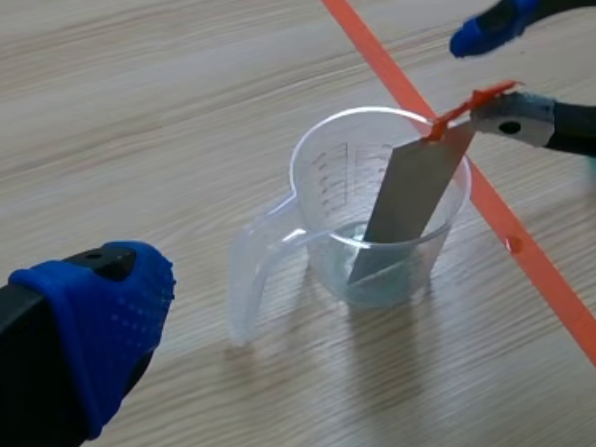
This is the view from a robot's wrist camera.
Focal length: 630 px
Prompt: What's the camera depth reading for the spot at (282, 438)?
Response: about 13.2 inches

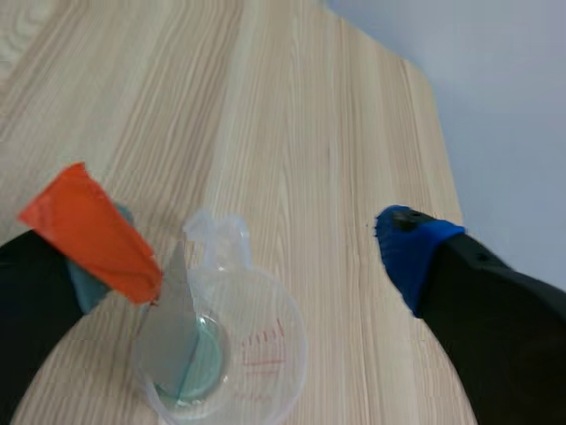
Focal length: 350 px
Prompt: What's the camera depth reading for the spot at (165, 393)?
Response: about 8.7 inches

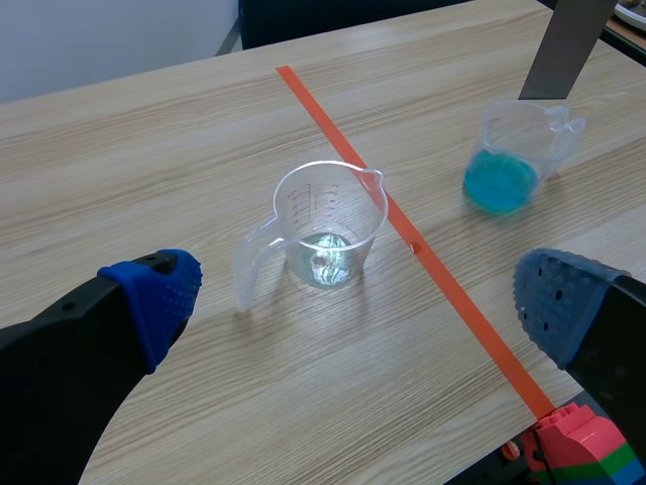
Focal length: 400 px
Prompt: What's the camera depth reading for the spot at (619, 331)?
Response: about 3.1 inches

